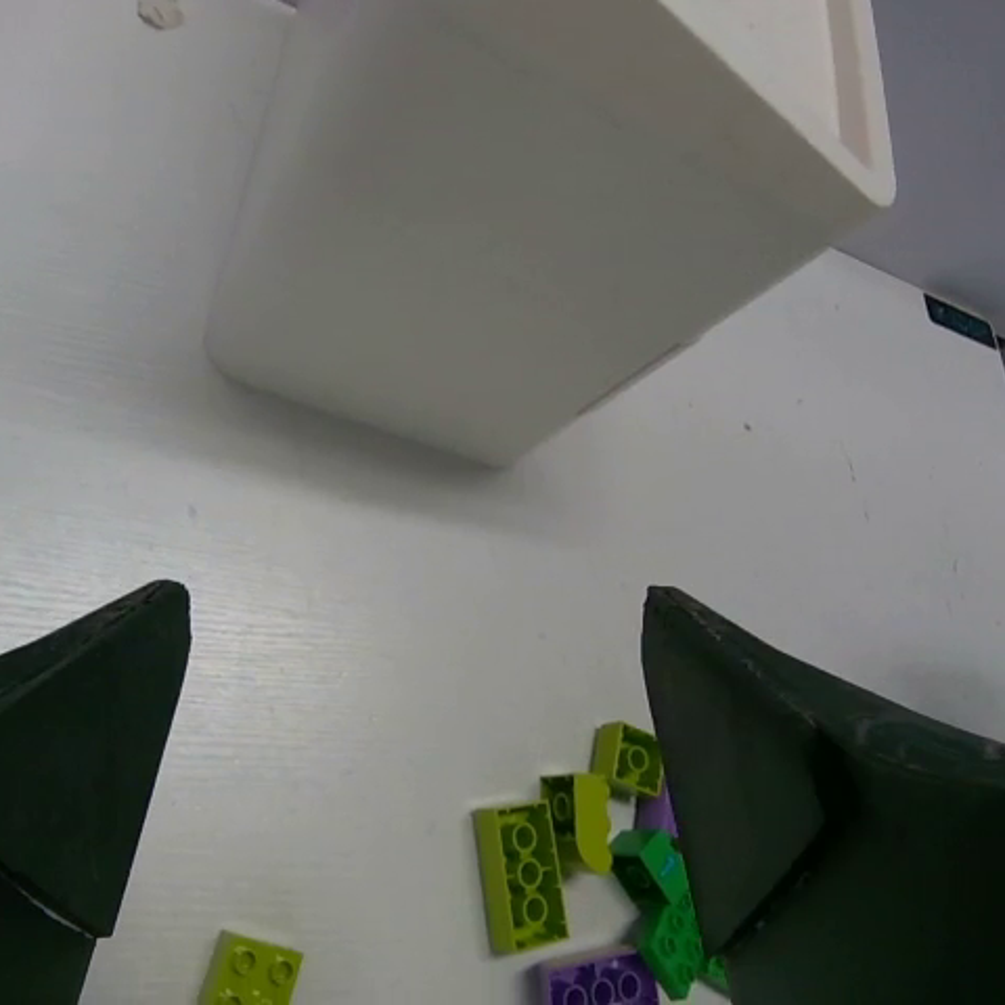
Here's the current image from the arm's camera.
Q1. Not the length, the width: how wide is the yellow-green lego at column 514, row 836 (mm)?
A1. 38 mm

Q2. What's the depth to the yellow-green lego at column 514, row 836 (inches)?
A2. 15.4 in

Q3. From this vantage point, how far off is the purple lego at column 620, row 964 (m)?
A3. 0.399 m

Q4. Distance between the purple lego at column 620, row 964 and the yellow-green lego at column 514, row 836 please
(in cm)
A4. 8.6 cm

